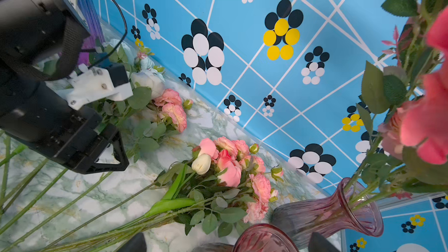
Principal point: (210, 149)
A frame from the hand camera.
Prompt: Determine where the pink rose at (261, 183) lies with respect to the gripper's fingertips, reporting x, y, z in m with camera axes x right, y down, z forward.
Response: 0.085, 0.026, 0.279

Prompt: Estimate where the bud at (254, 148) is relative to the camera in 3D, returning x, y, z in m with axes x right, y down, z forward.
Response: 0.094, 0.004, 0.496

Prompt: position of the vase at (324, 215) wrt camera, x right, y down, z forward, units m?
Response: 0.201, 0.128, 0.333

